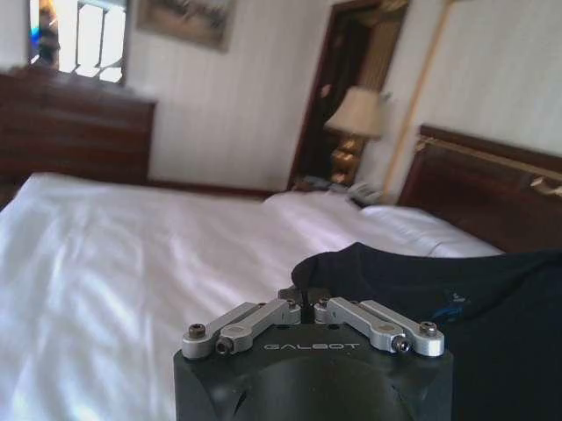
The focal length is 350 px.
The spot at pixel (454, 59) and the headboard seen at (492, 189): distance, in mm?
874
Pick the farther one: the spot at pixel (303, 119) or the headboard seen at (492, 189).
spot at pixel (303, 119)
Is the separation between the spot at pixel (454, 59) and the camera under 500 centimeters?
Yes.
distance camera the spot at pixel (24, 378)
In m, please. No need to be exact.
0.58
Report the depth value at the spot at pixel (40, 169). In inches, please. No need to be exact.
101
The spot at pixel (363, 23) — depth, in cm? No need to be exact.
311
